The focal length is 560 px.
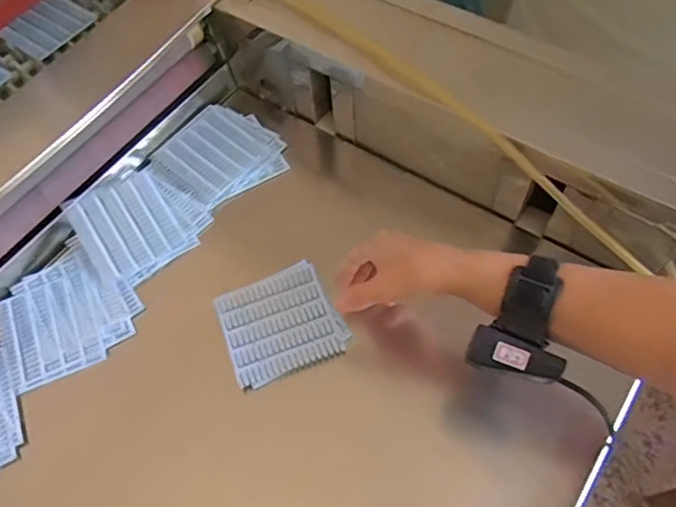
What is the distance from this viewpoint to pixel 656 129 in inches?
22.80

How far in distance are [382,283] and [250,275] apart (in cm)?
70.4

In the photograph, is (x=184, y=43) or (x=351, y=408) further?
(x=351, y=408)

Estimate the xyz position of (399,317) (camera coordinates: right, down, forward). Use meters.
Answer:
(0.065, 0.069, 0.611)

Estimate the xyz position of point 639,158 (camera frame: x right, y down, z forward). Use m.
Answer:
(0.303, -0.096, 0.582)

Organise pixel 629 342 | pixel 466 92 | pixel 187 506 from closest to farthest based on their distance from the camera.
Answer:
pixel 629 342 → pixel 466 92 → pixel 187 506

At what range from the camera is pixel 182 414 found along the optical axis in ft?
3.267

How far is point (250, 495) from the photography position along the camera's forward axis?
94.7 centimetres

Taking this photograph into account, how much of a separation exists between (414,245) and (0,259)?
18.10 inches

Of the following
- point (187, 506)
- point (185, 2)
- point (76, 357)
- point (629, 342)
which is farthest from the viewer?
point (187, 506)

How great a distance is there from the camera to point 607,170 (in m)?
0.598

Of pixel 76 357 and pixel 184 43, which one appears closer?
pixel 76 357

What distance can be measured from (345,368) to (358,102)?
20.47 inches

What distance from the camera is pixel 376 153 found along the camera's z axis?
706 mm

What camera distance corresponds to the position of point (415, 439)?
947 mm

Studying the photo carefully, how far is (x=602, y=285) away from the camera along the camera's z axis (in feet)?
1.343

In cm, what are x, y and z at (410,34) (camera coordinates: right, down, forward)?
(8.3, -25.1, 64.9)

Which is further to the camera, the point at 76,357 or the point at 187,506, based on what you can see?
the point at 187,506

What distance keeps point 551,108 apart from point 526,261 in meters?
0.250

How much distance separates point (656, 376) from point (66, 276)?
58.0 cm

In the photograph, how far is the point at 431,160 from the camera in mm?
650

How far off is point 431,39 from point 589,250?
289mm

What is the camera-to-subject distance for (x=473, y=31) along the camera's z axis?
2.029 ft
